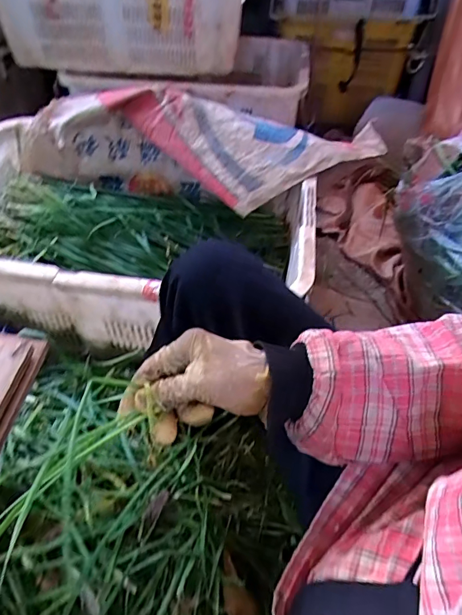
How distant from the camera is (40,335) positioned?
0.492m

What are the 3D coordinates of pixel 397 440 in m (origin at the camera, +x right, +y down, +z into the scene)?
(0.135, 0.108, 0.348)

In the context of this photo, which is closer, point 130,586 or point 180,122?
point 130,586

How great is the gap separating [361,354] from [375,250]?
2.835 feet

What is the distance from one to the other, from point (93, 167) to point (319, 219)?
2.128ft

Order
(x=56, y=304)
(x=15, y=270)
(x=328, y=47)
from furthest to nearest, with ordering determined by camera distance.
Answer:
(x=328, y=47) > (x=56, y=304) > (x=15, y=270)

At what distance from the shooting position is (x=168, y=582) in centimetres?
47.4

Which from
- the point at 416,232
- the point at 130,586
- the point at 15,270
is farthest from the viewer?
the point at 416,232

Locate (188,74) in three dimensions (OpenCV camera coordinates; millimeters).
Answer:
(-104, -571, 1052)

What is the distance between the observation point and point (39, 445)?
52.8cm

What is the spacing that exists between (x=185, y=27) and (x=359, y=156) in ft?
1.796

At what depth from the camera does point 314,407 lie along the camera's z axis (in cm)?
32.2

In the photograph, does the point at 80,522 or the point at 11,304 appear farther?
the point at 11,304

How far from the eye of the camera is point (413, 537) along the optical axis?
31.1cm

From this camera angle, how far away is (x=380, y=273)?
1.102 metres

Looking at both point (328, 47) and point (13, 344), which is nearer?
point (13, 344)

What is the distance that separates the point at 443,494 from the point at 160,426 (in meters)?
0.199

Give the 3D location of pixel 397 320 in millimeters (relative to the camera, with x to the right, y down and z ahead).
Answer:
(401, 32, 1031)

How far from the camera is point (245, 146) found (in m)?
0.770

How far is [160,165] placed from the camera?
90.5cm

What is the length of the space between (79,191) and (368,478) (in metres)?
0.726

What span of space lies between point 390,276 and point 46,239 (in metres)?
0.788

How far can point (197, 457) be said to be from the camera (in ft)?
1.801
